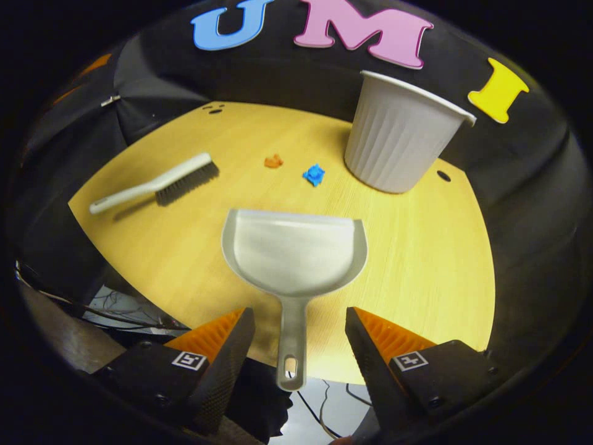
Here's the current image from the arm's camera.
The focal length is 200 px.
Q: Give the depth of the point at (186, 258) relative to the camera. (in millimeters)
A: 259mm
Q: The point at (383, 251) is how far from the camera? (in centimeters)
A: 29.1cm
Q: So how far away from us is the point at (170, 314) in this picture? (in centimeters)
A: 20.1cm
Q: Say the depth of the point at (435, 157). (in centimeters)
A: 29.1cm
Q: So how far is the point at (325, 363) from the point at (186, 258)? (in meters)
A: 0.252m
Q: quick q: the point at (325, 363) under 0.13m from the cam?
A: No
